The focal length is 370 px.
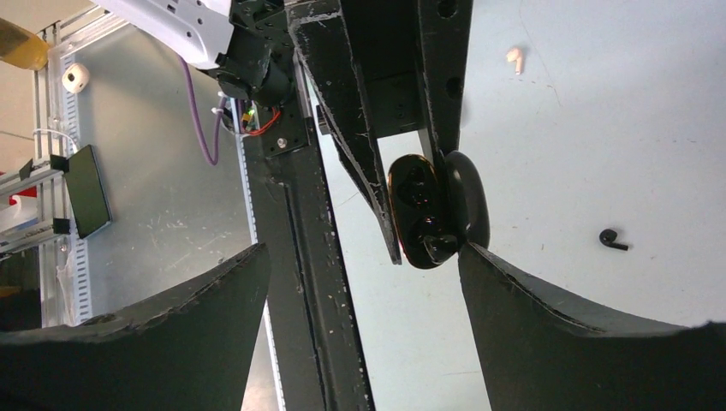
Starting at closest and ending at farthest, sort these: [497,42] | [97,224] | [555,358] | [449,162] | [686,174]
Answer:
[555,358] < [449,162] < [686,174] < [497,42] < [97,224]

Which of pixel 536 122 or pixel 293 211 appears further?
pixel 293 211

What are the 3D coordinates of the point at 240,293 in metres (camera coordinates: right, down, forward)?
(-0.039, 0.026, 0.112)

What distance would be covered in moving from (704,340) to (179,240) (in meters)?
0.635

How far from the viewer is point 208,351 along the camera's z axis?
3.55 inches

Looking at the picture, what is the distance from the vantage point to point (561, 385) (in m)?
0.073

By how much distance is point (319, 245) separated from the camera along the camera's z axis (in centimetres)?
50.7

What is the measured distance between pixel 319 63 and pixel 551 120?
1.243 ft

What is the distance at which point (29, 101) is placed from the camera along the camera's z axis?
742mm

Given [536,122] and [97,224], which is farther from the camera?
[97,224]

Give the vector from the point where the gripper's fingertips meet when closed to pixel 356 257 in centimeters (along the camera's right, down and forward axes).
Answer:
(-1.2, 4.9, 34.1)

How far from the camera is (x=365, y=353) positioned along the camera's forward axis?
1.543 ft

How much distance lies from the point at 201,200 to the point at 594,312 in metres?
0.588

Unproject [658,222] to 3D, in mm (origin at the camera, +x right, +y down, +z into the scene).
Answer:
(314, 16, 390)

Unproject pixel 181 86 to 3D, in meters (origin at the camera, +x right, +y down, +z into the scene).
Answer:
(-0.313, -0.205, 0.622)

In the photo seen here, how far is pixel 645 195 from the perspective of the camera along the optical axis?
397mm

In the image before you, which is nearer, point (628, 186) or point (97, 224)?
point (628, 186)

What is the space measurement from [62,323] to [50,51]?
1.775ft

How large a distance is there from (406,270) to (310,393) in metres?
0.207

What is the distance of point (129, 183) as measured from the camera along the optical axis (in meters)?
0.630

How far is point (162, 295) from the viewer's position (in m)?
0.089

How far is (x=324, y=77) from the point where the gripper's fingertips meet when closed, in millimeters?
73

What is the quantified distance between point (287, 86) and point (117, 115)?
0.360 m

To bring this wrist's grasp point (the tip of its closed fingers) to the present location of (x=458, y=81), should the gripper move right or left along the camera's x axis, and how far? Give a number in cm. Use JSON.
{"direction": "right", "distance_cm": 4.0}

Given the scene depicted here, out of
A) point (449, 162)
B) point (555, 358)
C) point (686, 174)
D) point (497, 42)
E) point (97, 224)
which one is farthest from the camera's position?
point (97, 224)

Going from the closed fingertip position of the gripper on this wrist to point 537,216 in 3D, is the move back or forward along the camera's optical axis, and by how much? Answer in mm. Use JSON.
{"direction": "forward", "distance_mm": 279}

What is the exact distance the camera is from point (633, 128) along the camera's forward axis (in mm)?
409
